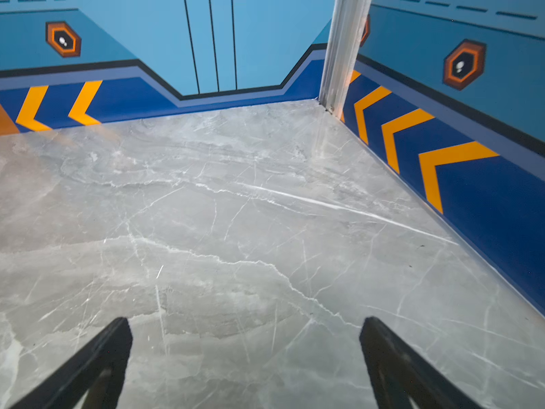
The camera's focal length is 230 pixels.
Of the spot at pixel 174,127 and the spot at pixel 494,257, which one is farther from the camera?
[A] the spot at pixel 174,127
[B] the spot at pixel 494,257
Answer:
[A]
Compute the depth of the spot at pixel 501,294 in camera coordinates.
[A] 1.10 metres
[B] 0.21 metres
[C] 0.63 metres
[D] 0.36 metres
Answer:
[B]
i need the depth for the spot at pixel 341,219
[A] 0.13 metres
[B] 0.07 metres
[C] 0.48 metres
[D] 0.25 metres
Answer:
[D]
The spot at pixel 143,242 — depth?
[A] 0.45 metres
[B] 0.22 metres
[C] 0.94 metres
Answer:
[B]
Tell me the distance from the camera to the spot at pixel 66,321.
[A] 0.16 metres
[B] 0.30 metres
Answer:
[A]
how far away is the spot at pixel 244,195 from the camera in this shot
[A] 0.27 metres
[B] 0.05 metres
[C] 0.15 metres
[D] 0.09 metres
Answer:
[A]
